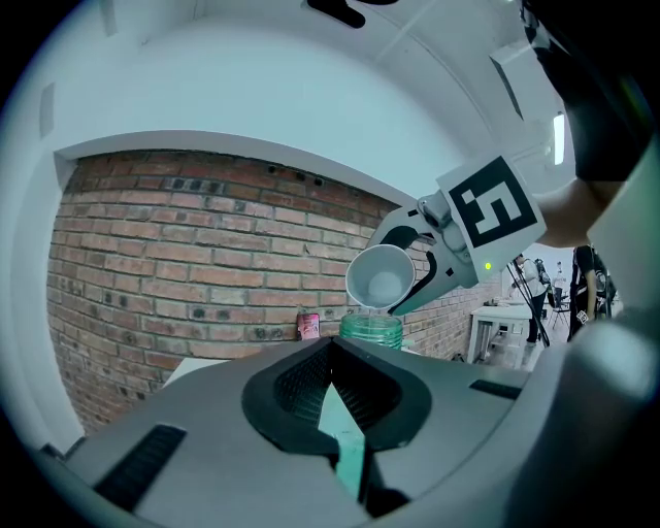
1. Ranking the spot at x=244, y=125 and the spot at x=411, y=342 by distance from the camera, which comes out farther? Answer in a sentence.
Ranking the spot at x=244, y=125 and the spot at x=411, y=342 by depth, the farther comes out as the spot at x=411, y=342.
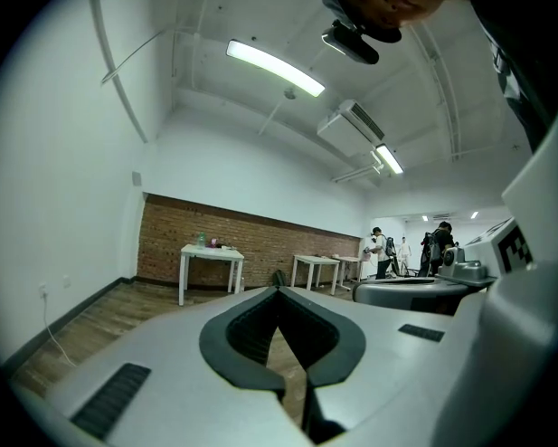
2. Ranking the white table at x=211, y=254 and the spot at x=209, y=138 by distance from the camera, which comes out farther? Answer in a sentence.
Ranking the white table at x=211, y=254 and the spot at x=209, y=138 by depth, the farther comes out as the spot at x=209, y=138.
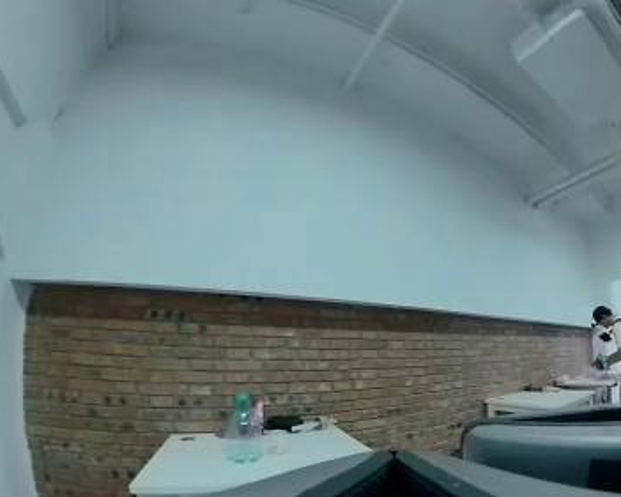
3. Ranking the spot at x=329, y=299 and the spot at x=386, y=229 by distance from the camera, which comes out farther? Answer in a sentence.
Ranking the spot at x=329, y=299 and the spot at x=386, y=229 by depth, the farther comes out as the spot at x=386, y=229.
